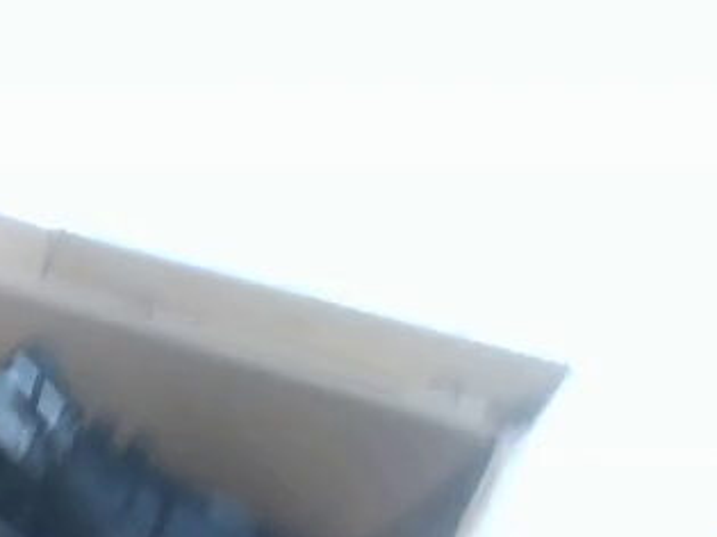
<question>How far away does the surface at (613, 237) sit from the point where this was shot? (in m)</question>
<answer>Roughly 0.85 m.</answer>
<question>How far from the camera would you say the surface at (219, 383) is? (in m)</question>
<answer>It's roughly 0.60 m from the lens.</answer>
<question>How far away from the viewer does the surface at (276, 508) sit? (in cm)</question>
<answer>Looks like 62 cm.</answer>
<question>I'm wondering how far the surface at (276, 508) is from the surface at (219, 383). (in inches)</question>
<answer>I get 3 in.</answer>
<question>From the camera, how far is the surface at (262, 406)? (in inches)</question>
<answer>Roughly 23 in.</answer>
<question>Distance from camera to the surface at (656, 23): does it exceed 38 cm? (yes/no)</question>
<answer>yes</answer>
